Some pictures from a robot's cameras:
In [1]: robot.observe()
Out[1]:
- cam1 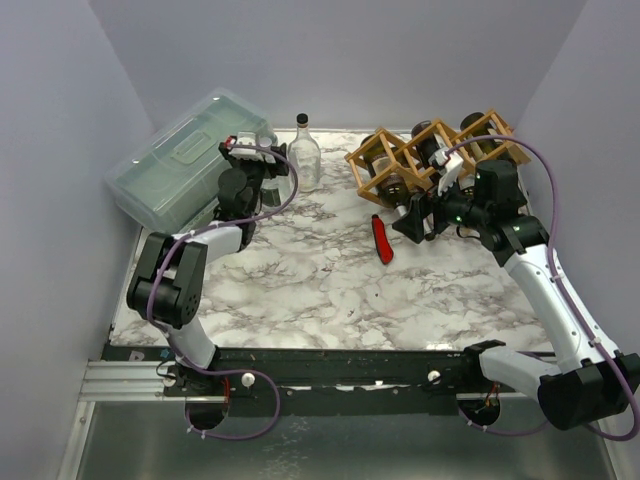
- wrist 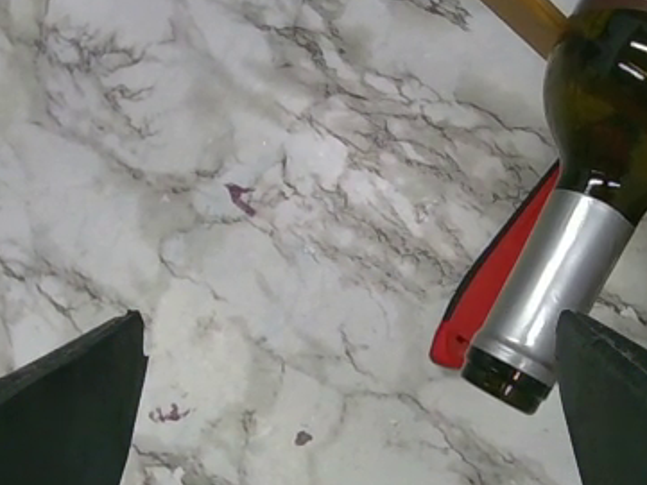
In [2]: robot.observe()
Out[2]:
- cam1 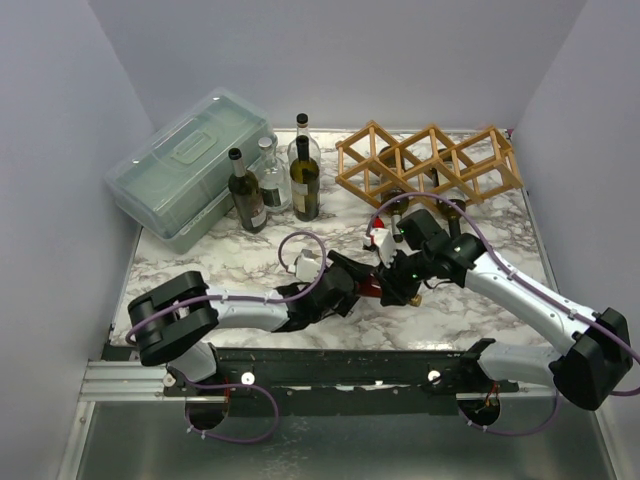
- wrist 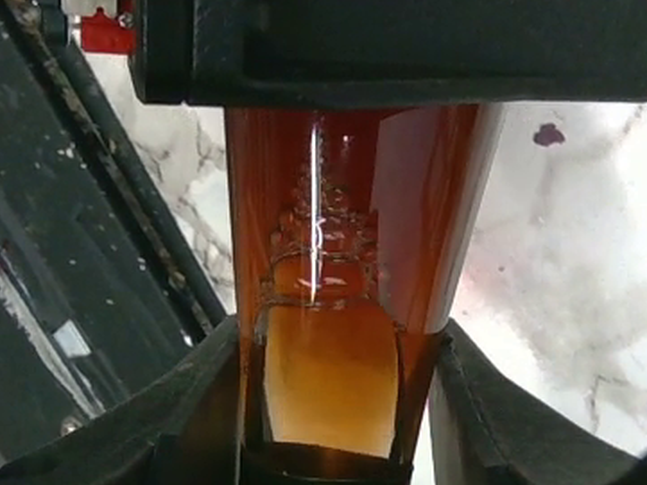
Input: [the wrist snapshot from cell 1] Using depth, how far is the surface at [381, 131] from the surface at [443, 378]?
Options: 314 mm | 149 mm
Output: 149 mm
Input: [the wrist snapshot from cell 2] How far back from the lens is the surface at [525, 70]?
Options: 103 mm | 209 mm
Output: 103 mm
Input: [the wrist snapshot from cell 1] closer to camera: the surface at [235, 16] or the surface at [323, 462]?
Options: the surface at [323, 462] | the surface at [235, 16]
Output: the surface at [323, 462]
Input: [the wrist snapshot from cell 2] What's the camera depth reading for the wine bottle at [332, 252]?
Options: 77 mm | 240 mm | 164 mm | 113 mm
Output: 113 mm
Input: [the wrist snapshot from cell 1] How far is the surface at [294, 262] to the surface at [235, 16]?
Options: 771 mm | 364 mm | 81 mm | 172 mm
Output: 172 mm
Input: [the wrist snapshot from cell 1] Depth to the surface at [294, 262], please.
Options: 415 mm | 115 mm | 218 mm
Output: 415 mm
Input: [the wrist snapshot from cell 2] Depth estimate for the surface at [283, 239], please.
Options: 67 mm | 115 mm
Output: 115 mm
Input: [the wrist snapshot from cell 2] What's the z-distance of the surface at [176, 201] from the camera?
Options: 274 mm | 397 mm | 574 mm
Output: 274 mm
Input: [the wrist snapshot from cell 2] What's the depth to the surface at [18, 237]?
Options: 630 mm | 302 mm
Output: 302 mm
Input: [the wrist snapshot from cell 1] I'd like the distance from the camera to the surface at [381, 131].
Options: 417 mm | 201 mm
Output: 417 mm
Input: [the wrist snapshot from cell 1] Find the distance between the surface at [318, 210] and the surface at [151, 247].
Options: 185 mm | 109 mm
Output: 109 mm
